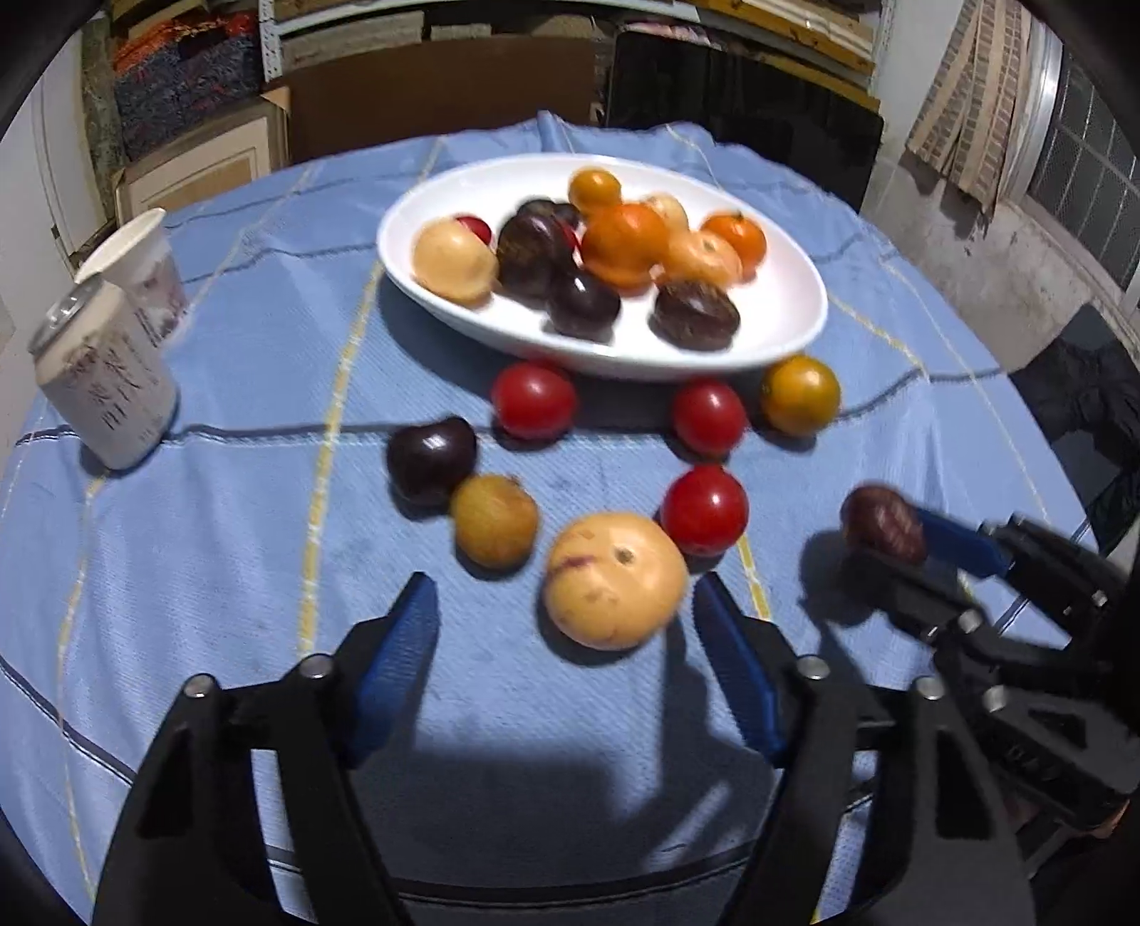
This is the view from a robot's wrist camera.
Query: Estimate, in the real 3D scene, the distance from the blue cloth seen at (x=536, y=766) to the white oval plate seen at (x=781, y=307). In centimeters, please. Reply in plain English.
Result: Straight-line distance, the blue cloth seen at (x=536, y=766) to the white oval plate seen at (x=781, y=307): 25.1cm.
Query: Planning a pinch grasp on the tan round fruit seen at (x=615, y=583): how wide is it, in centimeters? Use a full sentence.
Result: The width across the tan round fruit seen at (x=615, y=583) works out to 4.0cm.
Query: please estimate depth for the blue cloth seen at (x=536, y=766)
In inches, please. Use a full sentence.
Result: In this image, the depth of the blue cloth seen at (x=536, y=766) is roughly 4.2in.
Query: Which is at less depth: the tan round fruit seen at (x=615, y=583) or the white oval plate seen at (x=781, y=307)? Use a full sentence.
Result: Depth-wise, of the tan round fruit seen at (x=615, y=583) and the white oval plate seen at (x=781, y=307), the nearer is the tan round fruit.
